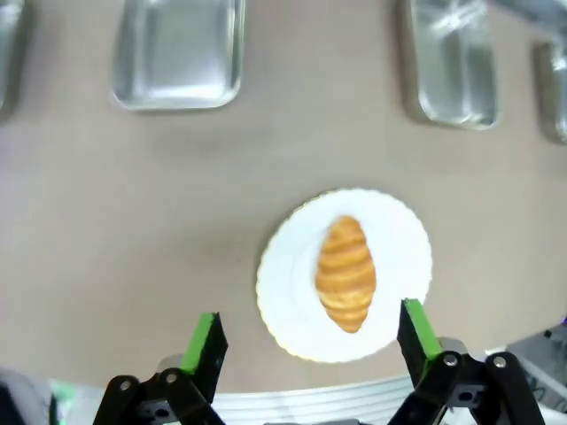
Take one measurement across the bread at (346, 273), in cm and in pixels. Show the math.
True size ≈ 6.6 cm
Edges: (317, 269), (375, 278)
Apparent size = √((375 − 317)² + (278 − 269)²) = 59 px
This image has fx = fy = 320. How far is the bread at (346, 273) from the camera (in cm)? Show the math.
Depth = focal length × true size ÷ apparent size = 320 × 6.6 ÷ 59 = 35.8 cm
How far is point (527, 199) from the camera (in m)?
0.42
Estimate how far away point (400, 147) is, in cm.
36.8
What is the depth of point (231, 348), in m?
0.37
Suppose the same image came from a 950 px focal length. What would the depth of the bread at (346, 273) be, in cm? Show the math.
Depth = focal length × true size ÷ apparent size = 950 × 6.6 ÷ 59 = 106.3 cm
